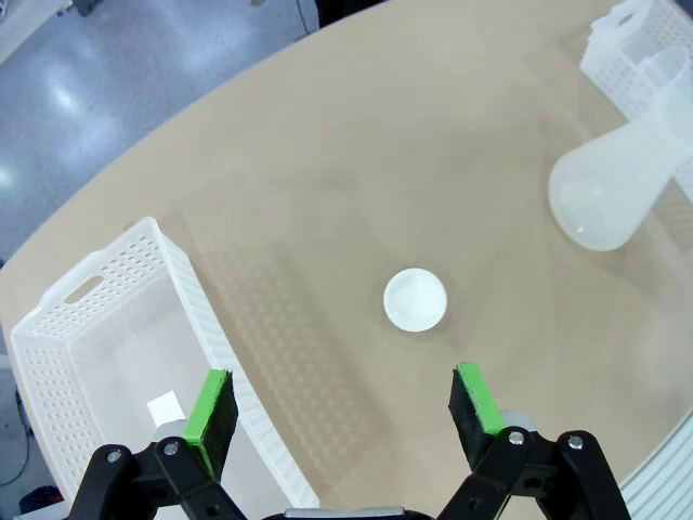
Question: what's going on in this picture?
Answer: a gripper with two green-tipped fingers is over a beige table with white plastic baskets, a small round white object and a translucent white container on it.

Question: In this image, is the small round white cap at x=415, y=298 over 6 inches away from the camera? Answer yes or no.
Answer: Yes

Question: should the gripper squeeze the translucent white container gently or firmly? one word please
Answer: gently

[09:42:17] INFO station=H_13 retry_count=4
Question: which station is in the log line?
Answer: station H_13

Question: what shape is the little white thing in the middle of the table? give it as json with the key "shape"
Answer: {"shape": "round"}

